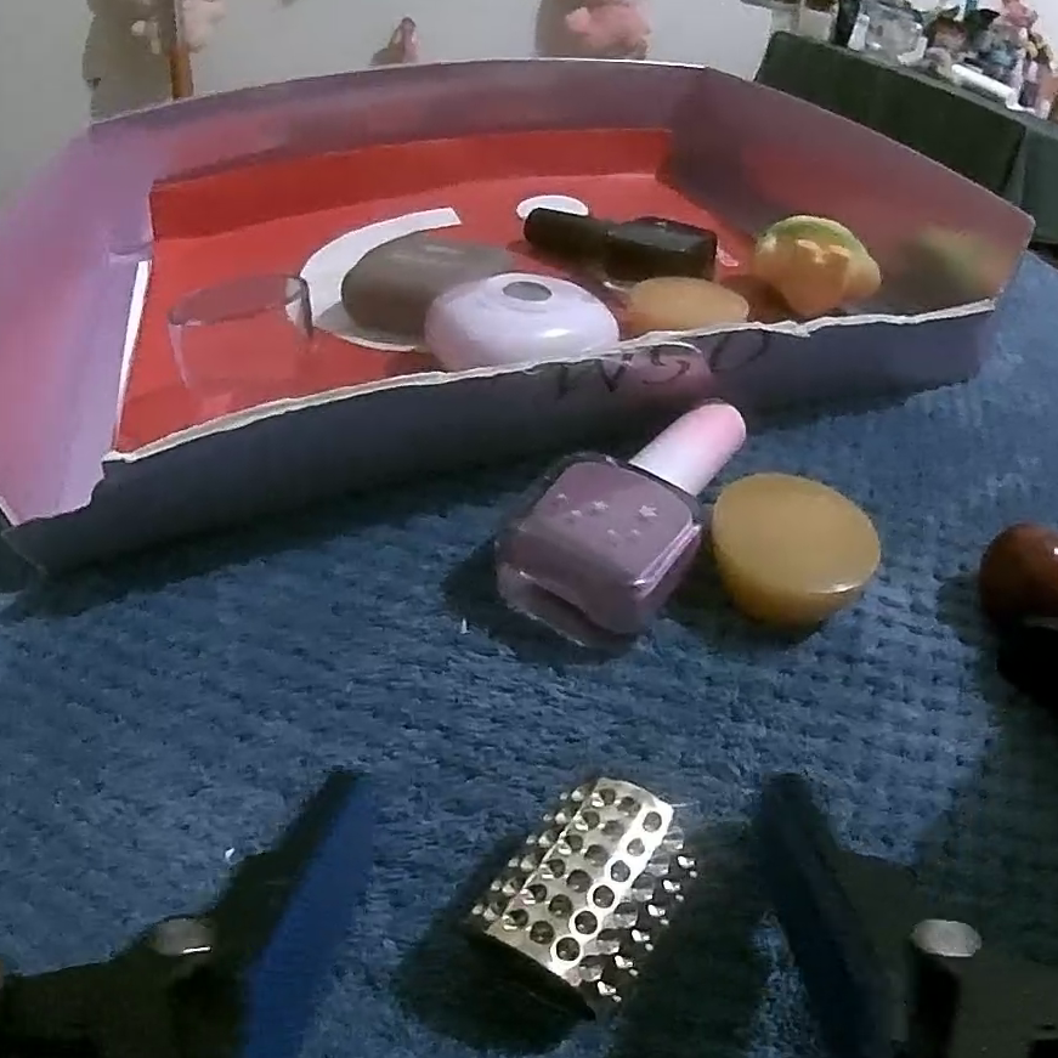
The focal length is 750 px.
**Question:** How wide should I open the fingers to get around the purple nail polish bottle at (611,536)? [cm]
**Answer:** 3

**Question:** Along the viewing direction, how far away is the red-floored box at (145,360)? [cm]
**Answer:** 21

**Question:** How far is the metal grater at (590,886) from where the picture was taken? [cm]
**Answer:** 10

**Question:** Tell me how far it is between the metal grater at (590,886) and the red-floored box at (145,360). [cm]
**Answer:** 22

